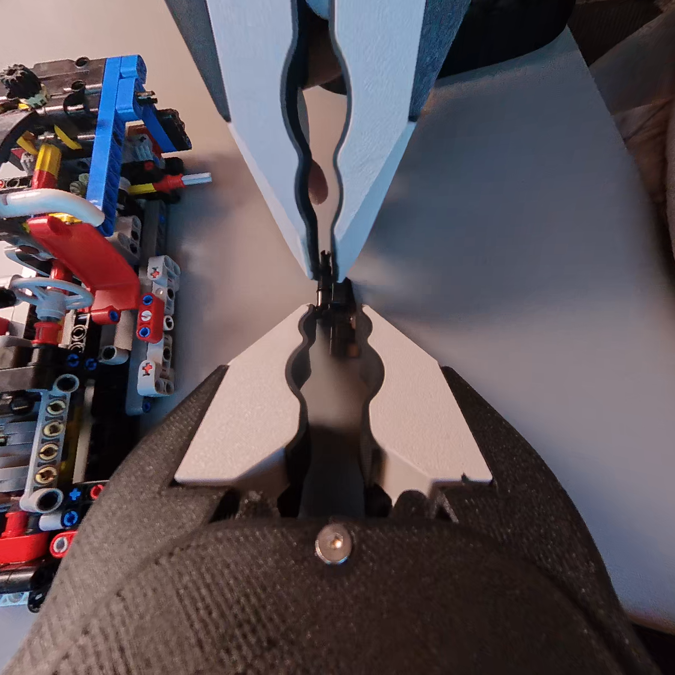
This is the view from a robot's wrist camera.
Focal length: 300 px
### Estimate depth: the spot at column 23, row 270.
174 mm

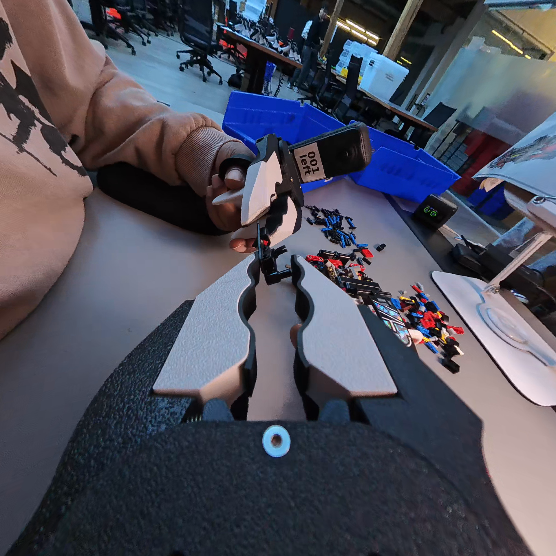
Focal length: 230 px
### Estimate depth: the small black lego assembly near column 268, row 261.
138 mm

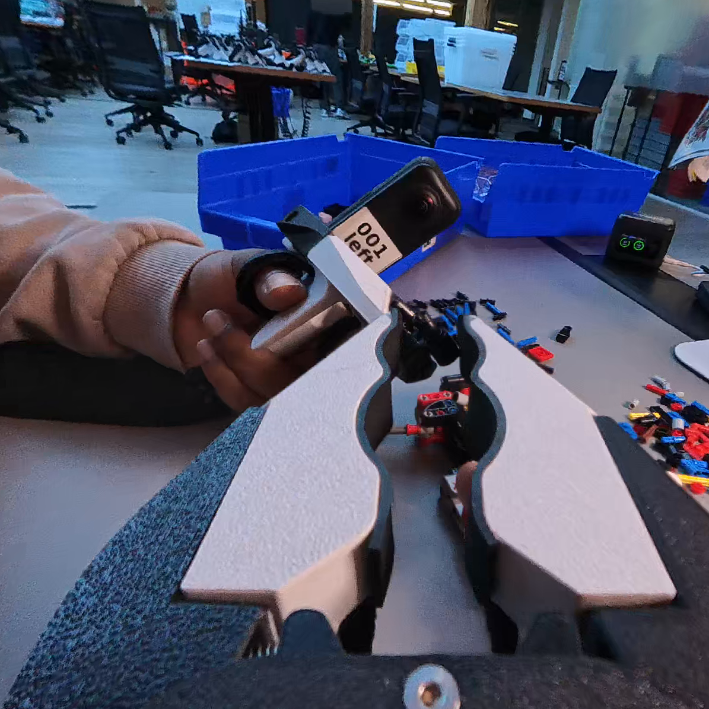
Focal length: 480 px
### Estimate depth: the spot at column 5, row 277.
304 mm

